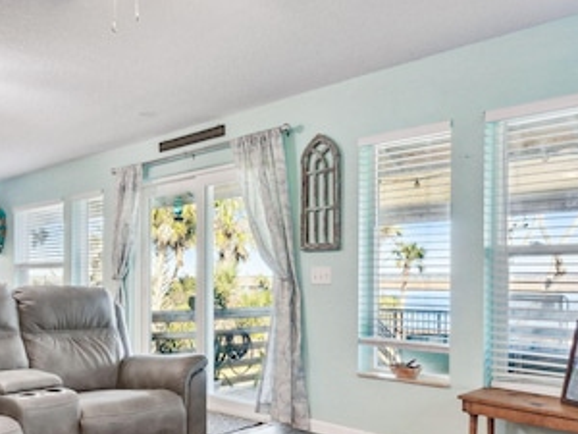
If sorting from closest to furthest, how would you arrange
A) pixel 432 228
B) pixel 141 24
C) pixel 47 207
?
pixel 141 24 → pixel 432 228 → pixel 47 207

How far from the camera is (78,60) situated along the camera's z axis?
11.5 feet

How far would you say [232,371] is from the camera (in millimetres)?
4726

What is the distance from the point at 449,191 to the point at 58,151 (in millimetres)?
4095

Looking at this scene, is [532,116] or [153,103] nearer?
[532,116]

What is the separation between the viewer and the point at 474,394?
3087 mm

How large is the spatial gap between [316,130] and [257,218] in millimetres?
781

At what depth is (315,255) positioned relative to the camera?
164 inches

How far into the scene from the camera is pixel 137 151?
5.57 meters

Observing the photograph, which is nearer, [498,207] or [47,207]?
[498,207]

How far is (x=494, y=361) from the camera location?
11.0 feet

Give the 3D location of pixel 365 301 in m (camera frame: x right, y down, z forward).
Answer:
(0.49, 0.58, 3.89)

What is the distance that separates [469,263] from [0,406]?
2643 mm

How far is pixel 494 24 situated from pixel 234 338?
290cm

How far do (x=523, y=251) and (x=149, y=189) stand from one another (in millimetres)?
3396

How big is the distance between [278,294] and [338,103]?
1408mm

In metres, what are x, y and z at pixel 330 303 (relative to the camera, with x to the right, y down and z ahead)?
(0.27, 0.62, 4.02)

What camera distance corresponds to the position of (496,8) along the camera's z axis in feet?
10.3

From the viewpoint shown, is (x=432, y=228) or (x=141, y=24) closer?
(x=141, y=24)

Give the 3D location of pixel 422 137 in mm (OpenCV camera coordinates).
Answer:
(799, -467, 3784)

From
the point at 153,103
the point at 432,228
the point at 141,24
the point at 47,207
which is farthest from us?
the point at 47,207

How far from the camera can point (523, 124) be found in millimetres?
3429

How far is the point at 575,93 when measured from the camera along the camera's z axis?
323cm
